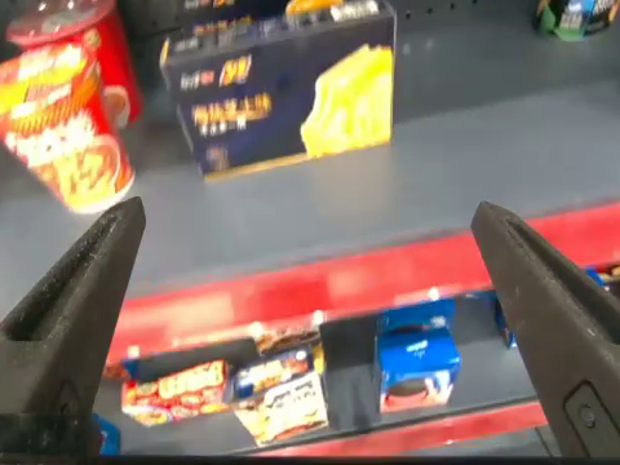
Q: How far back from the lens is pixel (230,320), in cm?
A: It's roughly 28.7 cm from the lens.
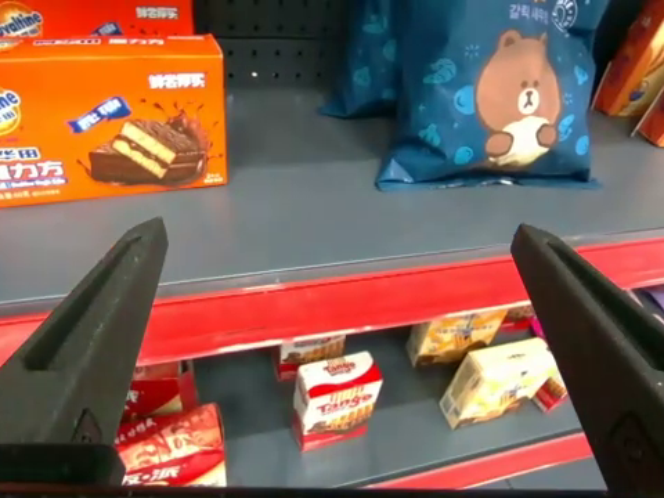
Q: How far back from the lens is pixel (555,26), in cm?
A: It's roughly 36.8 cm from the lens.
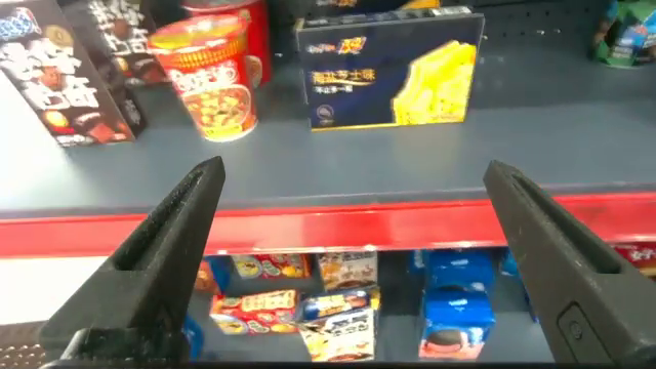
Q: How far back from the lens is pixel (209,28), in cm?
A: It's roughly 31.2 cm from the lens.
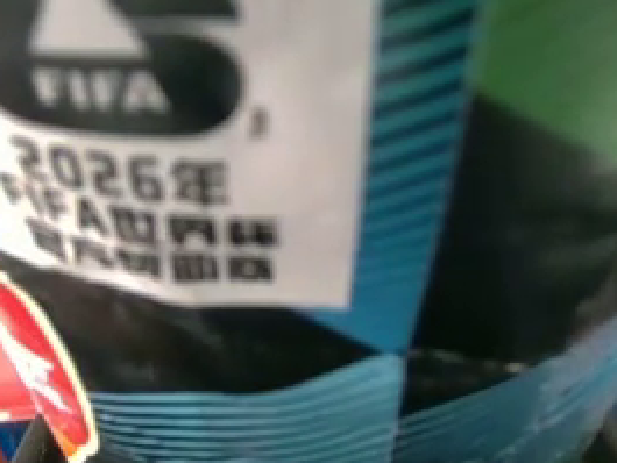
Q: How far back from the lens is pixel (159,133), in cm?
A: It's roughly 3.8 cm from the lens.
